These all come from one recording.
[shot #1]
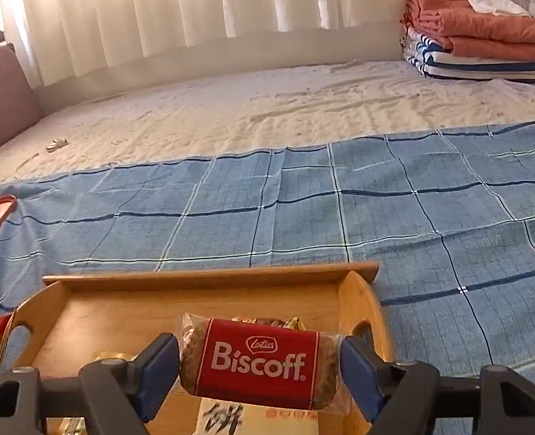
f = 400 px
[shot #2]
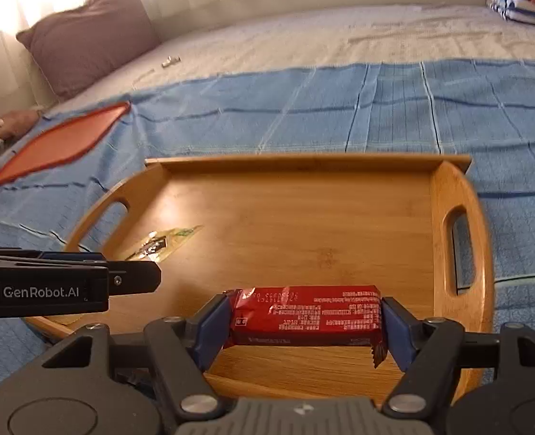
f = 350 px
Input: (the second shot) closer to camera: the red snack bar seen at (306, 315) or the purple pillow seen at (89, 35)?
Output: The red snack bar.
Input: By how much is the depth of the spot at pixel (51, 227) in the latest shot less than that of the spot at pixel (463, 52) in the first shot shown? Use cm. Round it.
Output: 58 centimeters.
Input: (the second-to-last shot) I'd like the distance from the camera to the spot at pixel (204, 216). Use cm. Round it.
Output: 55 centimeters.
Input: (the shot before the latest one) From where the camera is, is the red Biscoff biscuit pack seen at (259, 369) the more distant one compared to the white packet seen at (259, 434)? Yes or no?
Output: No.
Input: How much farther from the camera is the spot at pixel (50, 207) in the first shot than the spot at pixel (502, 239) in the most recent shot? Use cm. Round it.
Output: 42 centimeters.
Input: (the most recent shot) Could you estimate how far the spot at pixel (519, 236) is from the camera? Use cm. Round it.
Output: 23 centimeters.
